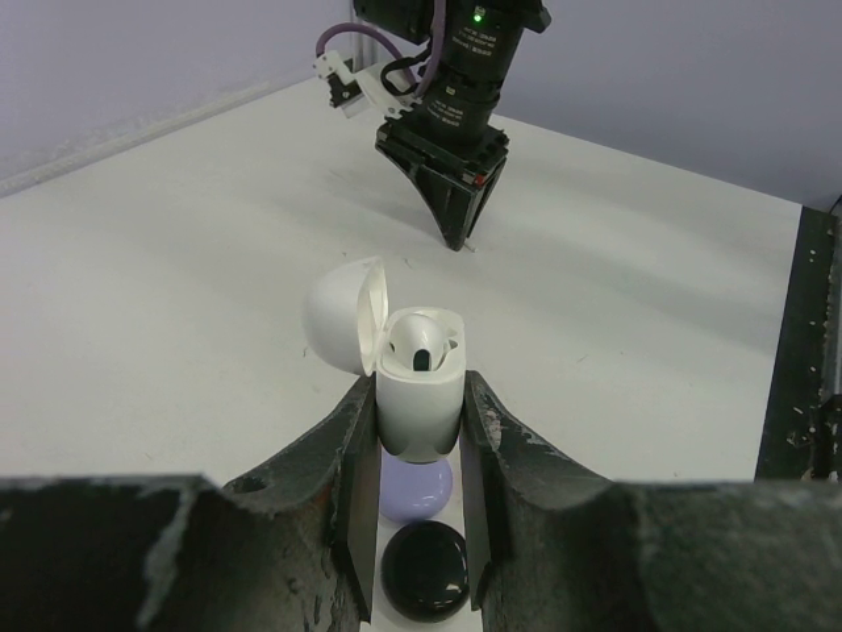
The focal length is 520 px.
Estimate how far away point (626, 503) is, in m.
0.036
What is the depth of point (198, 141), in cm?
62.2
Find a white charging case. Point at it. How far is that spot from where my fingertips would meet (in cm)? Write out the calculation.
Where the fingertips would meet: at (420, 381), depth ≈ 14.9 cm
White charging case: at (349, 325), depth ≈ 11.1 cm
Ahead = object depth - fingertip depth = 11.1 - 14.9 = -3.8 cm
Right of the fingertips ≈ -1.5 cm
Down from the fingertips ≈ -1.7 cm
Straight-line distance = √(ahead² + right² + down²) = √((-3.8)² + (-1.5)² + (-1.7)²) = 4.4 cm
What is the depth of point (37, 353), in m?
0.368
